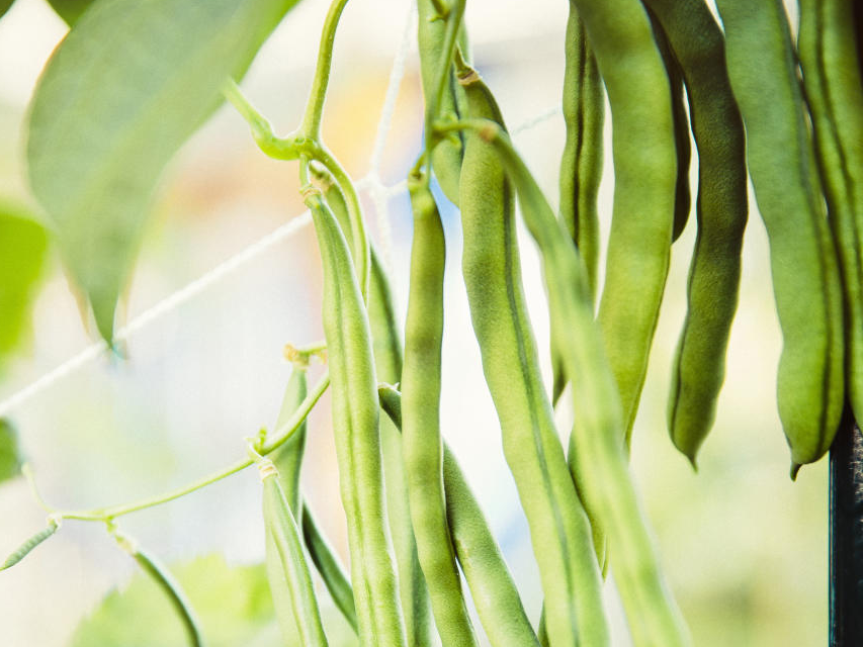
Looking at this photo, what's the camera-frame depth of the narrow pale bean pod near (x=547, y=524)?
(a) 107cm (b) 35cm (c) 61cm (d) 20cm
(d)
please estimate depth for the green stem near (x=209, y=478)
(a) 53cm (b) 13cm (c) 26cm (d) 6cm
(c)
